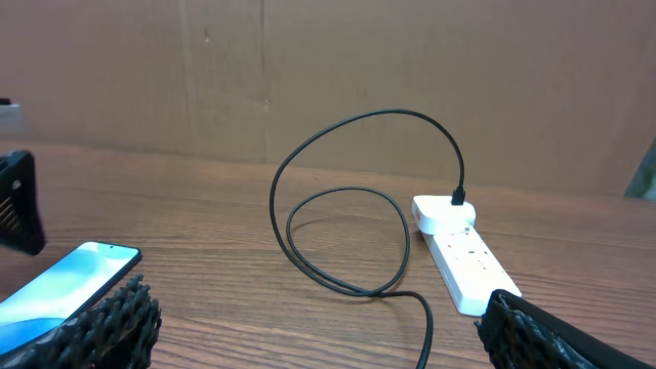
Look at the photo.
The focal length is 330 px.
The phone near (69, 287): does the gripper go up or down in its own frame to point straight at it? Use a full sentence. For pointing at the phone near (69, 287), the required vertical shift in the gripper frame is down.
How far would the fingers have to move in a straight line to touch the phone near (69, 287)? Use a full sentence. Measured from the fingertips, the phone near (69, 287) is 34.6 centimetres away.
